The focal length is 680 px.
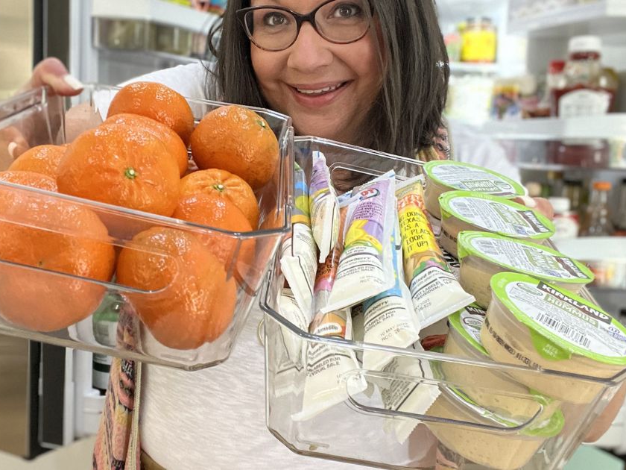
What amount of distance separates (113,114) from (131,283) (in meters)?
0.25

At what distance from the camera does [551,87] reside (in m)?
1.81

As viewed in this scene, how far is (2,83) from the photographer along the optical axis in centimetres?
144

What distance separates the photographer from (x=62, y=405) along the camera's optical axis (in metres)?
1.53

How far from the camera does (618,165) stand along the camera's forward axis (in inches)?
65.8

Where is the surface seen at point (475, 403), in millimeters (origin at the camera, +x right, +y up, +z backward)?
(98, -102, -418)

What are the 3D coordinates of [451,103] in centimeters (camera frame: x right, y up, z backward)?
(43, 41, -215)

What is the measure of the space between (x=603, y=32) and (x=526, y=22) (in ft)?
0.62

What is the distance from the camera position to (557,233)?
5.57ft

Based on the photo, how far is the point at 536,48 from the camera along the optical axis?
204 centimetres

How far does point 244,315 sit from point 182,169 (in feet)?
0.47

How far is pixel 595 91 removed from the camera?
5.61ft

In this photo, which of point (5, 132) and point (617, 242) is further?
point (617, 242)

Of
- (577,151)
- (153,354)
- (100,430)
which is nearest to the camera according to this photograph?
(153,354)

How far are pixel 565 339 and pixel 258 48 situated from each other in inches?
26.3

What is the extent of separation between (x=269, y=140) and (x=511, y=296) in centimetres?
23

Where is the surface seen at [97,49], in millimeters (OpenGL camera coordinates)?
(-494, 425, -1530)

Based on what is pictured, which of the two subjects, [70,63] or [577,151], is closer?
[70,63]

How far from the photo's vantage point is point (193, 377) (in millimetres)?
799

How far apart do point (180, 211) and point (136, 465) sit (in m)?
0.52

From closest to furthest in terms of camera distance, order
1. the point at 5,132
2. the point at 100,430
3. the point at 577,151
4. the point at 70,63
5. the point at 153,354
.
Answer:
the point at 153,354 → the point at 5,132 → the point at 100,430 → the point at 70,63 → the point at 577,151

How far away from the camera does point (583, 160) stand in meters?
1.75

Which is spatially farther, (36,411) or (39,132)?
(36,411)
